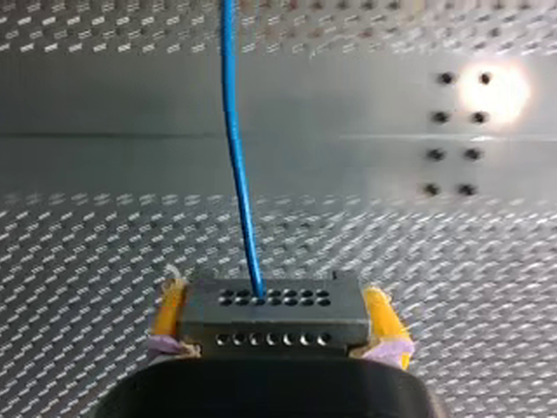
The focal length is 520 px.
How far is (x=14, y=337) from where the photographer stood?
0.495 meters

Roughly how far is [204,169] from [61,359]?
9.31 inches

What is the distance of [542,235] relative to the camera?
0.469 metres

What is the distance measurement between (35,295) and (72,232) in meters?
0.074

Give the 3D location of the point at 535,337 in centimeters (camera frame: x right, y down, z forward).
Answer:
(24.1, 12.0, 49.6)

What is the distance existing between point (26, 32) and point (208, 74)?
0.148m

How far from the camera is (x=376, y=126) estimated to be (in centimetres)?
44.2

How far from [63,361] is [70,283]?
0.083 metres

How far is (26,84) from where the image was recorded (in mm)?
435

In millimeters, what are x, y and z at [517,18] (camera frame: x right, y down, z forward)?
(187, -149, 419)

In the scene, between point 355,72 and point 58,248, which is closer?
point 355,72

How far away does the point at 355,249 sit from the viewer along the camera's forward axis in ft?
1.549

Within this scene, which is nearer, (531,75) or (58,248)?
(531,75)

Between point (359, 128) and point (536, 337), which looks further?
point (536, 337)

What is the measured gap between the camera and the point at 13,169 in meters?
0.453

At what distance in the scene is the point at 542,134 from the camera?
444mm

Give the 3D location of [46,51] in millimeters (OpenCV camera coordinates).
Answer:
(-189, -128, 427)

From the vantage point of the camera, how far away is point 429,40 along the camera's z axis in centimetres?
42.4

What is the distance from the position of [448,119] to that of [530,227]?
0.406ft

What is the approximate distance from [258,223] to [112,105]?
0.522ft

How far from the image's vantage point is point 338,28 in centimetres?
42.1
